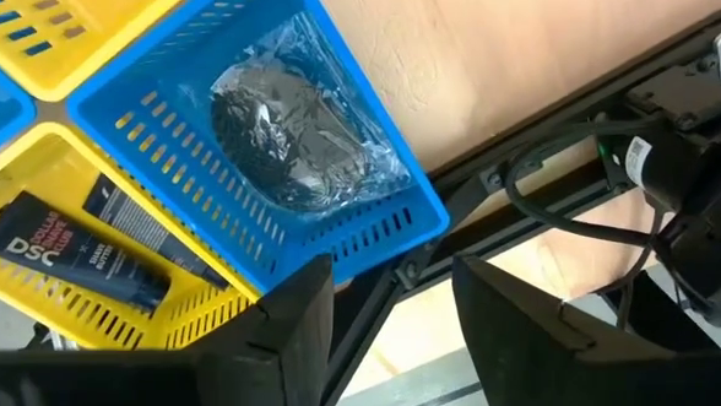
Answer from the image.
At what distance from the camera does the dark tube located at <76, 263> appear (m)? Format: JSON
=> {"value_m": 0.236}
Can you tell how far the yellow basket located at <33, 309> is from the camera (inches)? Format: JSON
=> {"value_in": 8.7}
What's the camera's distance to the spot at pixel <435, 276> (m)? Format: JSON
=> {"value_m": 0.290}
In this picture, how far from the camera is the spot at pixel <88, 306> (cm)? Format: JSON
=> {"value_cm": 24.8}
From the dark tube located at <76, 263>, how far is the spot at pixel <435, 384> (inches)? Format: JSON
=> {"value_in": 71.9}
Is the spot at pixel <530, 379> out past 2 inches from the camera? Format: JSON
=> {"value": true}
